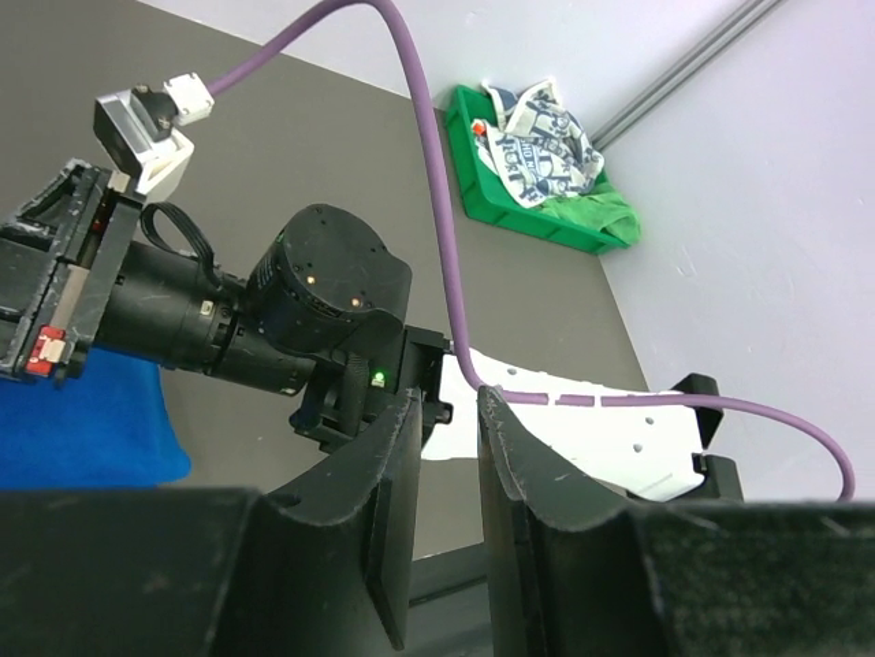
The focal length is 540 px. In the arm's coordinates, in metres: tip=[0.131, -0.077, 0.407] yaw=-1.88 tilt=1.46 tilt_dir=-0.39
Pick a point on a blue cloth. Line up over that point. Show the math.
Blue cloth: pixel (99, 431)
Spot straight below the gripper: (166, 571)
Error right in the picture ~ -0.080 m
Error up in the picture ~ 0.076 m
Picture right, in the arm's axes = (cos(yaw), sin(yaw)) = (cos(-1.88), sin(-1.88)) = (-0.304, -0.953)
Picture up, in the arm's axes = (-sin(yaw), cos(yaw)) = (0.953, -0.304)
Move = error right * picture right + error up * picture up = -0.080 * (-0.304, -0.953) + 0.076 * (0.953, -0.304) = (0.097, 0.053) m
New position = tip + move = (0.131, -0.077) + (0.097, 0.053) = (0.228, -0.024) m
Length of the move = sqrt(0.097**2 + 0.053**2) = 0.111 m
Lined up to begin with (within 0.02 m)? 0.111 >= 0.02, so no
